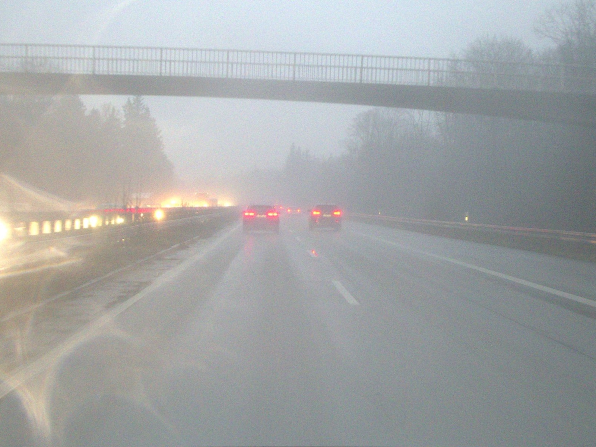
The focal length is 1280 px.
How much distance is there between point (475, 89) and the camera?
4216 cm

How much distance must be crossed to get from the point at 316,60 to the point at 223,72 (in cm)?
310

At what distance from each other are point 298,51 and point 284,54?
0.50 metres

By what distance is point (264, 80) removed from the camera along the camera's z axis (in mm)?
42385

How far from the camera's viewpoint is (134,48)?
4196 cm

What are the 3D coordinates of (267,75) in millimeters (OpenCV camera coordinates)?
(-1001, -4882, 42352)

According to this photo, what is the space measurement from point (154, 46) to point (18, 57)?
14.7 feet

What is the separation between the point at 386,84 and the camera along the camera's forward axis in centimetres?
4216

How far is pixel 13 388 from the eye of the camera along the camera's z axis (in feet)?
34.5

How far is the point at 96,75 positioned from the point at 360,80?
8715 mm

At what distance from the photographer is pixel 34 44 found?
42023mm

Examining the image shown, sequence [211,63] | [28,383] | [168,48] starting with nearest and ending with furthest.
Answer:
[28,383], [168,48], [211,63]

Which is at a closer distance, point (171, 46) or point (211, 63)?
point (171, 46)

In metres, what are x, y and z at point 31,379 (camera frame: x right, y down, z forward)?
(-2.32, 1.35, 11.10)

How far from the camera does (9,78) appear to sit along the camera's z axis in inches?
1678

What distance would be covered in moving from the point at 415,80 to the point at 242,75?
573 cm

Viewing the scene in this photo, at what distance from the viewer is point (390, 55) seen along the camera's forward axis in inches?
1661

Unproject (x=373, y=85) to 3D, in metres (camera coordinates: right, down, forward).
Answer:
(2.51, -4.55, 42.24)

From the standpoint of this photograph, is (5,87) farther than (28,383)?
Yes

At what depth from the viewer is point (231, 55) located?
42.1 meters

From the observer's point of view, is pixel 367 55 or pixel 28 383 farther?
pixel 367 55

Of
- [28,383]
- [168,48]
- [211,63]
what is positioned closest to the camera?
[28,383]

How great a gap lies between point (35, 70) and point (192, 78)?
17.0 feet
